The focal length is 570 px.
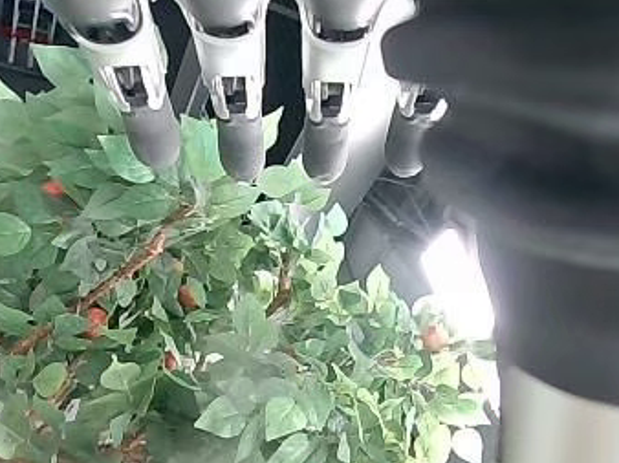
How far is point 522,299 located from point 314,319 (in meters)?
0.875

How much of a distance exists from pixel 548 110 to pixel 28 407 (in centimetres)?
85.8

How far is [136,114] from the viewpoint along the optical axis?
0.491 ft

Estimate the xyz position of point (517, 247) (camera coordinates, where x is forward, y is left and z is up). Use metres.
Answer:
(0.066, -0.024, -0.002)

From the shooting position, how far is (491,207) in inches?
2.59

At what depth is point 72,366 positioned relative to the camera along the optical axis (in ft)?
2.645

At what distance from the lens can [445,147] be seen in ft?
0.225

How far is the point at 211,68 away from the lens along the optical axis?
6.04 inches

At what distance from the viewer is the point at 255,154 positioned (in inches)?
6.99

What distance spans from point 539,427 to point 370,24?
0.095 metres

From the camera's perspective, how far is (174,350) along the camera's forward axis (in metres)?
0.852

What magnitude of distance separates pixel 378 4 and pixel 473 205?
6.4 centimetres

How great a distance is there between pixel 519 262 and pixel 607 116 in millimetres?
19

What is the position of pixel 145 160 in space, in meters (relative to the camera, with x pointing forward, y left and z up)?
(0.163, 0.044, 0.018)

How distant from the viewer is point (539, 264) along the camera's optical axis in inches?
2.54

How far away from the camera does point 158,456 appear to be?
0.749 meters

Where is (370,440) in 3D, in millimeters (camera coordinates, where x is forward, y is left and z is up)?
(766, -87, -295)

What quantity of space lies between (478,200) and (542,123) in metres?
0.011
